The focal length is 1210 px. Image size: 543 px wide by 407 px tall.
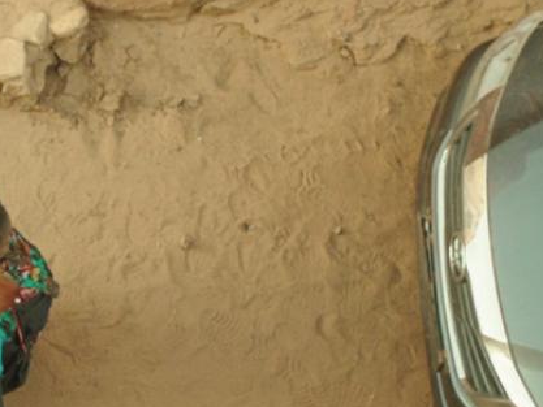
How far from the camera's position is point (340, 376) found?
5012mm

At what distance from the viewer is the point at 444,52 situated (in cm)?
567

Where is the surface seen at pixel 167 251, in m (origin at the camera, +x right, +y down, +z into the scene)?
(-0.44, 0.20, 5.11)

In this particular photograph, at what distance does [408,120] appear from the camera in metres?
5.55

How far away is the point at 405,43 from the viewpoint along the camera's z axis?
222 inches

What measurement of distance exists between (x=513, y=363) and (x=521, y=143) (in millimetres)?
778

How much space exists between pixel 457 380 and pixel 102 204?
1716 millimetres

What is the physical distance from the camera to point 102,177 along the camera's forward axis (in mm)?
5185

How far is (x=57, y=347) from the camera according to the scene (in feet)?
15.7

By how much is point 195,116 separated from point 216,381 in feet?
3.97

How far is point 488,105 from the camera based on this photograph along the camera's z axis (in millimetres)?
4545

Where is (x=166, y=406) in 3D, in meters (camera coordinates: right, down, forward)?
(-0.42, 0.81, 4.79)

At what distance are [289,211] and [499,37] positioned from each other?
43.7 inches

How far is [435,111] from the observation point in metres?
5.02

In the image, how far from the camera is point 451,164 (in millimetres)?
4546

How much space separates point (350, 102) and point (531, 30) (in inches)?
42.4

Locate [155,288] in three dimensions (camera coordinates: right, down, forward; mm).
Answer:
(-481, 352, 5034)

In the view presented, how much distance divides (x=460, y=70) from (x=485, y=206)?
3.00 ft
